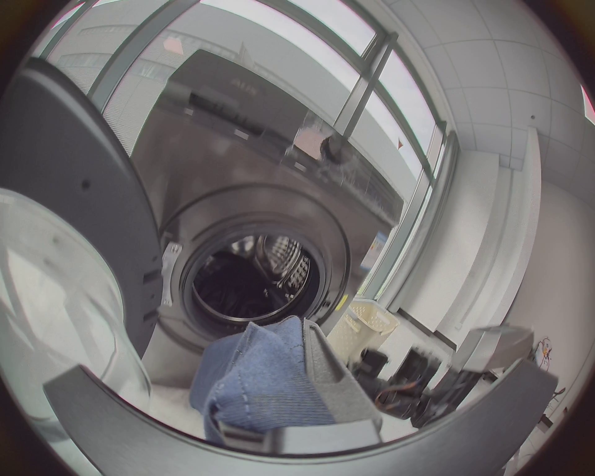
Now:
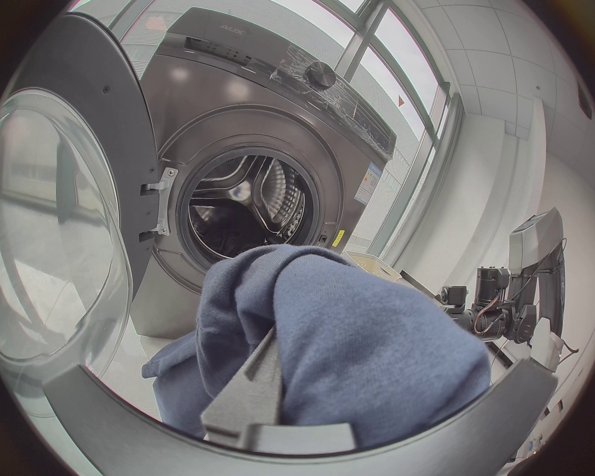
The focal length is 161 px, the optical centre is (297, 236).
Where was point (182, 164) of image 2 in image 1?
[186, 240]
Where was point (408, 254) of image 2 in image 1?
[406, 291]
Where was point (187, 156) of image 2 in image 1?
[192, 233]
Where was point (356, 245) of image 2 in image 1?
hidden
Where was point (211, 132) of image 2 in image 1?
[219, 210]
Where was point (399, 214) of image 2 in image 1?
[397, 253]
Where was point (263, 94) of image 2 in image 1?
[275, 171]
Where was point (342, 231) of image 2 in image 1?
[346, 296]
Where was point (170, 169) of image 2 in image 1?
[174, 244]
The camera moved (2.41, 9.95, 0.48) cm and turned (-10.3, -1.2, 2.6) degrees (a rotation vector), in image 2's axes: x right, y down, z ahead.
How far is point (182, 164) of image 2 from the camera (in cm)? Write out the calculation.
In image 1: (186, 240)
Lens distortion: too large to triangulate
Estimated depth ≈ 22.6 cm
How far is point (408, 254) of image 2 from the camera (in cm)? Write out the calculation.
In image 1: (406, 291)
Lens distortion: too large to triangulate
Estimated depth ≈ 196.9 cm
